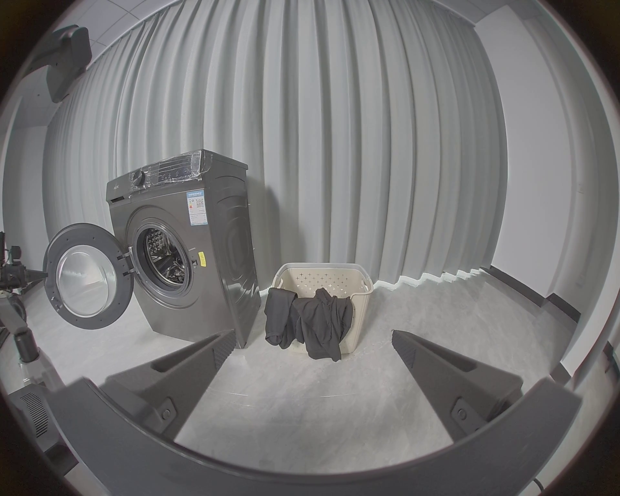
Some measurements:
Prompt: Given the spot at (236, 106) and the spot at (189, 205), return the one farther from the camera. Return JSON.
Response: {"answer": "spot at (236, 106)"}

Prompt: What distance separates the spot at (331, 178) from the camera (cm)? Return JSON.
Response: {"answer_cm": 100.2}

Prompt: need distance the spot at (236, 106) to the spot at (296, 385)
In cm, please. Return JSON.
Response: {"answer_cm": 150.9}

Prompt: please estimate depth for the spot at (325, 200)
In cm, please. Return JSON.
Response: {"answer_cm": 101.1}

Prompt: Depth of the spot at (389, 153) from the viewer (cm)? Return JSON.
Response: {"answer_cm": 93.6}

